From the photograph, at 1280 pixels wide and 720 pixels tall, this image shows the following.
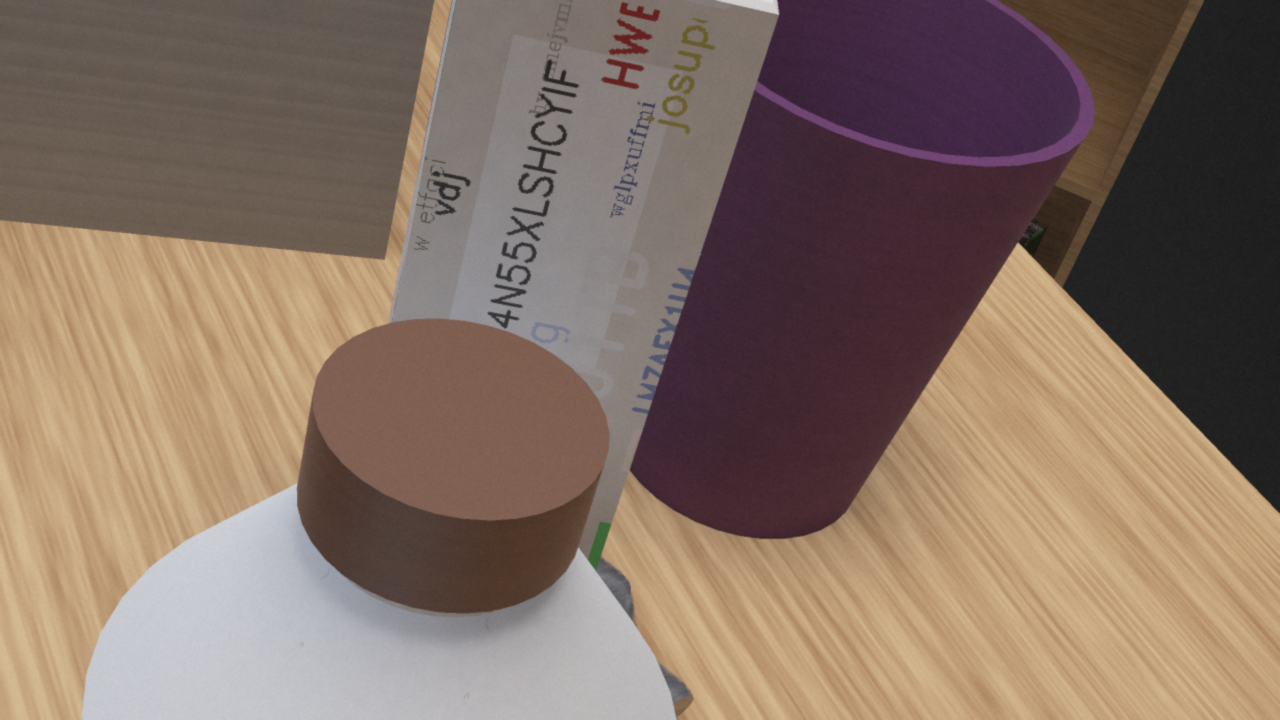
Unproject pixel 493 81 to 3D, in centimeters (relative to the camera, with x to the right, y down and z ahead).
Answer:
(-1.7, -3.2, 19.9)

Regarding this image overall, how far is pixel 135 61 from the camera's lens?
393 millimetres

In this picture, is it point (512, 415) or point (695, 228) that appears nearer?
point (512, 415)

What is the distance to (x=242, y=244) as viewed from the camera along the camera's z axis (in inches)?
16.93

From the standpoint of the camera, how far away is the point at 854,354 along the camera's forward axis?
0.35 meters

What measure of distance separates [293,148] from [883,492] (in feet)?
0.54

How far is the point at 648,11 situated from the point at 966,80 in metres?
0.20

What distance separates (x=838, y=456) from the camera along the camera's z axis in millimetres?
377

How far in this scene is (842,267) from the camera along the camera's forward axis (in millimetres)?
334

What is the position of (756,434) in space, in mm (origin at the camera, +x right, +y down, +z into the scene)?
(25, 16, 369)

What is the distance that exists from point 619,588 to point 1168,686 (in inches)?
5.12

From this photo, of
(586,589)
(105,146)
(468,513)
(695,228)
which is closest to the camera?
(468,513)

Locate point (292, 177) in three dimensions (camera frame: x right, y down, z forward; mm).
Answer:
(-84, -44, 420)

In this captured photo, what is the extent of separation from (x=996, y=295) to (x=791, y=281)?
0.17 metres

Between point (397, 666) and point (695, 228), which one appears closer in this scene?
point (397, 666)

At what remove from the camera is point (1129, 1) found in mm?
1560

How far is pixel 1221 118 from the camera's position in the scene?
232.7 cm

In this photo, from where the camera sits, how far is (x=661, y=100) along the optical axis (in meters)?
0.20

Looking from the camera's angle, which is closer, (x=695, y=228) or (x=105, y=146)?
(x=695, y=228)

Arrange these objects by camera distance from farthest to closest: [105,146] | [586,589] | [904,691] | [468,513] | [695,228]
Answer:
[105,146] → [904,691] → [695,228] → [586,589] → [468,513]

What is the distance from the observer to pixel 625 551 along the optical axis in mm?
379

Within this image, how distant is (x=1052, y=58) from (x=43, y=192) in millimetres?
235

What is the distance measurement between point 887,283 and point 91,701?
0.626 feet
